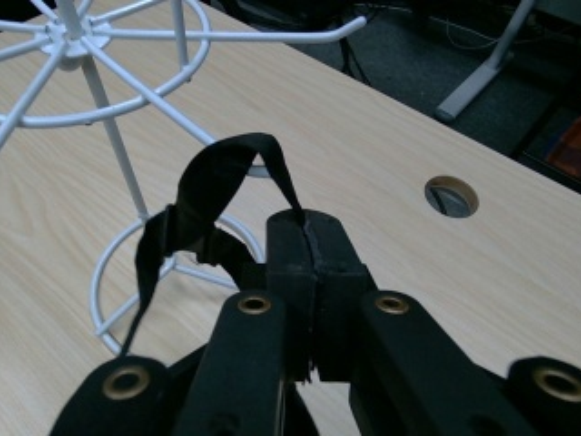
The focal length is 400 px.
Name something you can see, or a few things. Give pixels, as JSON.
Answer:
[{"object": "strap", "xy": [198, 206]}]

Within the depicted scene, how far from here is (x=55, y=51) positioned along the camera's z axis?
133mm

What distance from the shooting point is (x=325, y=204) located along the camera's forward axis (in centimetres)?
36.0

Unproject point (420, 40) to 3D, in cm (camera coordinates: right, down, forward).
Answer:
(52.1, -71.4, 162.1)

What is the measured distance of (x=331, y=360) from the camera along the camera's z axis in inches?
3.24

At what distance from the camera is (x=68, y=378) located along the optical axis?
260mm

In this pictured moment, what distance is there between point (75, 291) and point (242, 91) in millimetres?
269

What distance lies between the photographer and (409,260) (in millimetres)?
334

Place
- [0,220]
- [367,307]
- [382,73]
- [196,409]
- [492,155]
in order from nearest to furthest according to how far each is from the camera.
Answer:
1. [196,409]
2. [367,307]
3. [0,220]
4. [492,155]
5. [382,73]

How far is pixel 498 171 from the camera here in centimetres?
39.8

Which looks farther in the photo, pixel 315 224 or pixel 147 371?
pixel 315 224

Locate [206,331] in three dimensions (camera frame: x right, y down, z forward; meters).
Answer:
(-0.062, 0.083, 0.286)

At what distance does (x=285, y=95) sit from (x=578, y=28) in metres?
1.725

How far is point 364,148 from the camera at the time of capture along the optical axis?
40.3 cm

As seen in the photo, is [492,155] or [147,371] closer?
[147,371]

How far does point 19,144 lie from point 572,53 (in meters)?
1.941

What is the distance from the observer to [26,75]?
0.428 meters

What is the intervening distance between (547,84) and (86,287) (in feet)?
5.633
